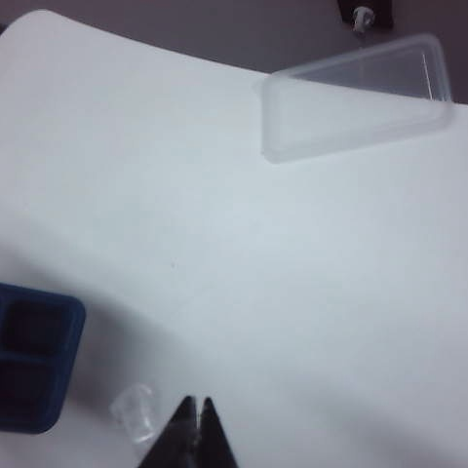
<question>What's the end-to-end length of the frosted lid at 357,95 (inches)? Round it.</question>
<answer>5 in</answer>
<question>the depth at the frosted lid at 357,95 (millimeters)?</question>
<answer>298 mm</answer>
